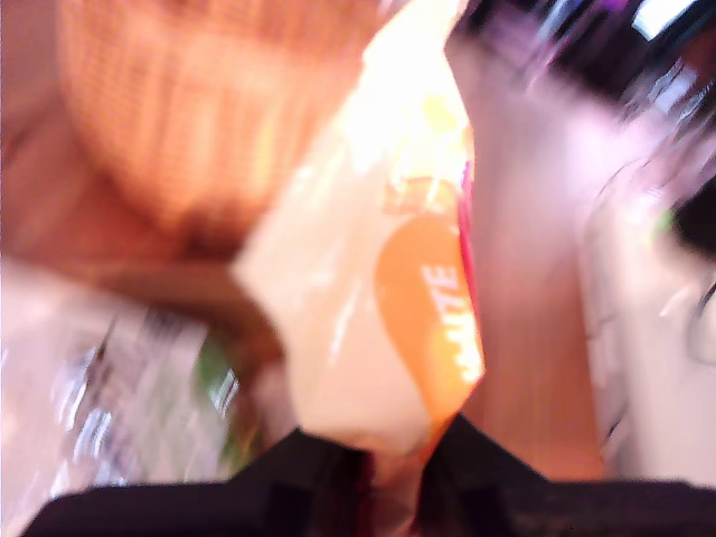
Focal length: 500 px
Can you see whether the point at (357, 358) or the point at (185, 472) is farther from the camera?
The point at (185, 472).
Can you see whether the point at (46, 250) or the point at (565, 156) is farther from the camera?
The point at (565, 156).
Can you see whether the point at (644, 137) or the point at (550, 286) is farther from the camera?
The point at (644, 137).
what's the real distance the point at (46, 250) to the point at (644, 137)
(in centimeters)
63.4 cm.
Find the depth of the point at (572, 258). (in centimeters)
42.3 cm.
